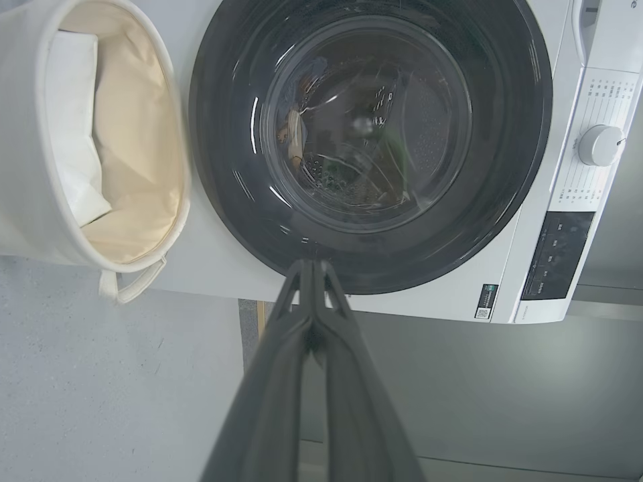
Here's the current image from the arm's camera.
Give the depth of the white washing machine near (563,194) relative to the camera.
Looks like 46.3 centimeters.
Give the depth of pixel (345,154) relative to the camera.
Looks like 52.3 centimeters.
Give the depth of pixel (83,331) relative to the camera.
Looks like 58.8 centimeters.
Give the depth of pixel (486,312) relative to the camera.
Looks like 54.7 centimeters.
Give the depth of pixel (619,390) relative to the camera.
Looks like 152.9 centimeters.
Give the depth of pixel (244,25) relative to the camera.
Looks like 41.2 centimeters.
